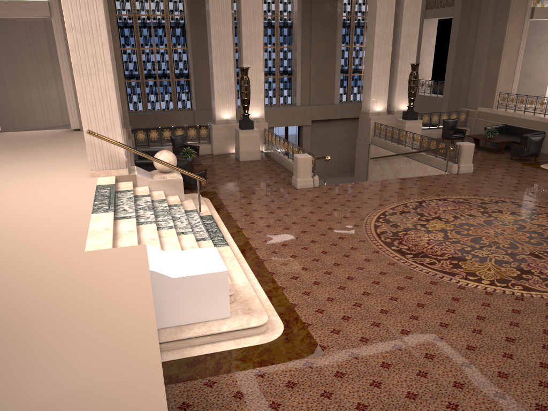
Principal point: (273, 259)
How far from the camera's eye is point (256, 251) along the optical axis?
8431 mm

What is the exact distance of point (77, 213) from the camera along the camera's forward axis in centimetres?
741

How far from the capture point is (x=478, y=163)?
14.5 m

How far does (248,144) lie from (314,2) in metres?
11.0

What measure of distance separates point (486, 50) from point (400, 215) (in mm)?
11818

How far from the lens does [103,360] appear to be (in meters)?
3.88

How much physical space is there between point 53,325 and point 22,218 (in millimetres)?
3610

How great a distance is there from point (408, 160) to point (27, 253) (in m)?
12.4

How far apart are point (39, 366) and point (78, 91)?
6.70 meters

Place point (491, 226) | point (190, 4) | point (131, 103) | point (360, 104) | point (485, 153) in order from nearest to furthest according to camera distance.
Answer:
point (491, 226) → point (485, 153) → point (190, 4) → point (131, 103) → point (360, 104)

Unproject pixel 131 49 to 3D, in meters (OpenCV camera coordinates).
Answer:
(-6.35, -9.36, 21.01)

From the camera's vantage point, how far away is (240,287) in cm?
684

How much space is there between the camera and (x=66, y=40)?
45.8 ft

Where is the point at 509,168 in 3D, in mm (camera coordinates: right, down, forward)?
(6945, -2696, 13921)

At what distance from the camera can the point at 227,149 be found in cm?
1628

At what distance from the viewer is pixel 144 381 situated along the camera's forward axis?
3638 millimetres

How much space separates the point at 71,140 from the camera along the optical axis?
13.5 m

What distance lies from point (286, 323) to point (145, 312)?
2.17m

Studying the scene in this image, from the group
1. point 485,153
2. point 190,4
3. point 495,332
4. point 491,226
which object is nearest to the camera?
point 495,332

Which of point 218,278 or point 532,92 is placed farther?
point 532,92

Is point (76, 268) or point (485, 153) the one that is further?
point (485, 153)

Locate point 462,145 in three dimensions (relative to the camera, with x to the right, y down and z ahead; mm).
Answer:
(5264, -3176, 13157)

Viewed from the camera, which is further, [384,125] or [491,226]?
[384,125]
